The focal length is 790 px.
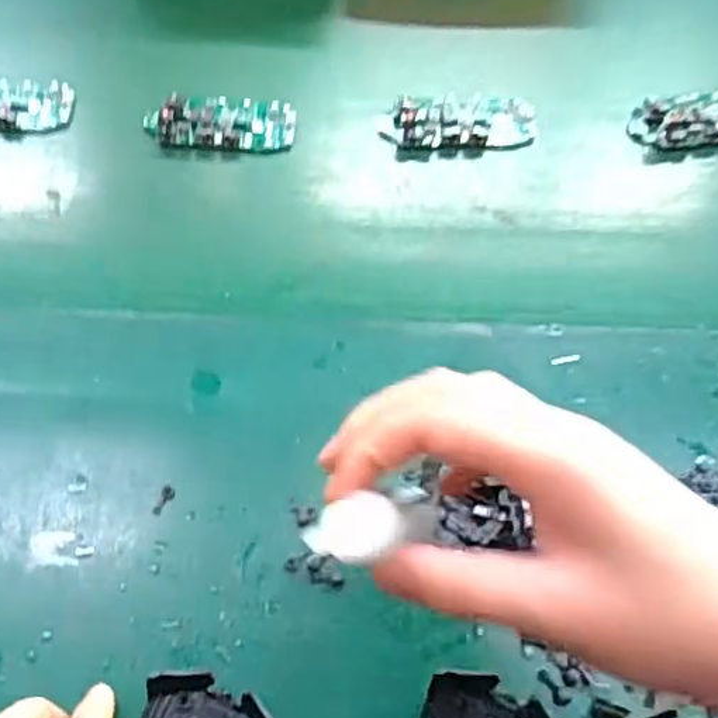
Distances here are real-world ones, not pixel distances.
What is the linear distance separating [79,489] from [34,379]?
2.64 inches

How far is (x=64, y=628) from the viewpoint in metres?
0.331

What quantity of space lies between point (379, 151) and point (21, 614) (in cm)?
35.5

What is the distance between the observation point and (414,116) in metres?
0.521

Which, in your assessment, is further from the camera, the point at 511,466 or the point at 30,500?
the point at 30,500

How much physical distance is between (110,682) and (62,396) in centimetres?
13.8

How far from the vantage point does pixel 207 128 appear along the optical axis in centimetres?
50.3

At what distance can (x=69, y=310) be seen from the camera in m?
0.417

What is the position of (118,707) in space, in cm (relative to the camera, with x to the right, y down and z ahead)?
(-9.9, 14.3, 31.7)

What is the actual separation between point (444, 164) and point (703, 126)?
161 mm

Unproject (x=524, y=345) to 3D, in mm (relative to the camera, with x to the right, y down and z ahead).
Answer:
(84, -7, 436)

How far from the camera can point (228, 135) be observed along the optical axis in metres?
0.502

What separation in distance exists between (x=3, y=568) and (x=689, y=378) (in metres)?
0.348

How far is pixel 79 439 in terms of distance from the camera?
373 millimetres

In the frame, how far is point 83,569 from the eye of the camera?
1.131 feet

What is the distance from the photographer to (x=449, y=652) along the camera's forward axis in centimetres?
34.9

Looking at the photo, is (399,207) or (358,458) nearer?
(358,458)

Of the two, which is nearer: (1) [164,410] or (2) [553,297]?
(1) [164,410]

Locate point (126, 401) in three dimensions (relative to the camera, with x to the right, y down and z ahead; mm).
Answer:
(-117, 22, 385)

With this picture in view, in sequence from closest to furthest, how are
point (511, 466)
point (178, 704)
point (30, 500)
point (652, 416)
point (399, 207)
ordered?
point (511, 466) < point (178, 704) < point (30, 500) < point (652, 416) < point (399, 207)

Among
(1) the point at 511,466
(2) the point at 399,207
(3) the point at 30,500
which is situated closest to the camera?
(1) the point at 511,466

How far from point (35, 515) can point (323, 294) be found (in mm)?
193

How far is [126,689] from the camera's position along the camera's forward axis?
0.322 metres
